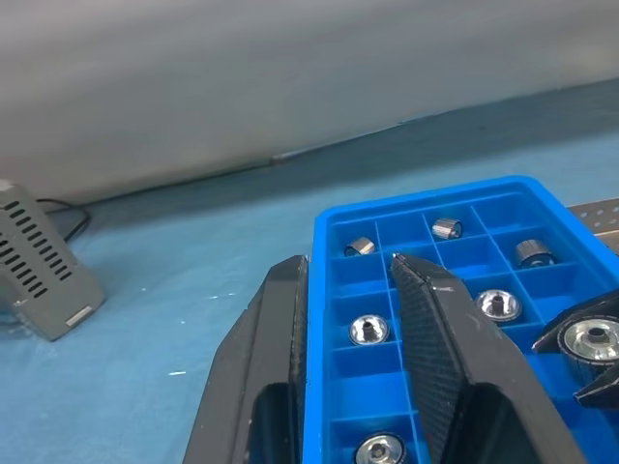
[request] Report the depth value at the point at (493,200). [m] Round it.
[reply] 0.38 meters.
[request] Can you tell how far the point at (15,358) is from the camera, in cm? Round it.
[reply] The camera is 45 centimeters from the point at (15,358).
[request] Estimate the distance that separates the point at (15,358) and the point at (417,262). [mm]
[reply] Best guess: 546 millimeters.
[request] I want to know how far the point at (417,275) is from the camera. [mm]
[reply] I'd estimate 83 millimeters.
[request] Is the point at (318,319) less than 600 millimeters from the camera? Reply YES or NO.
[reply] YES
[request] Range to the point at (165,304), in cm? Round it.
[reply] That's 46 centimeters.
